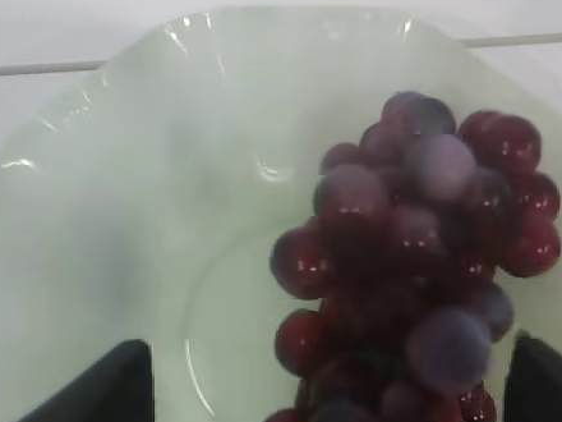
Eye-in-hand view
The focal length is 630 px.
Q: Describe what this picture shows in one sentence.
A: A bunch of dark red and purple grapes lies in a pale green dish on a white surface, with two dark, blurry gripper fingertips at the lower edges.
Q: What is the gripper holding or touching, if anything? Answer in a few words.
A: Nothing that can be seen
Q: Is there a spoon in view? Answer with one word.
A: No
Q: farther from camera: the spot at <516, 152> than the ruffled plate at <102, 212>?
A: No
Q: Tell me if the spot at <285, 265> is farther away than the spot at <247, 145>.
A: No
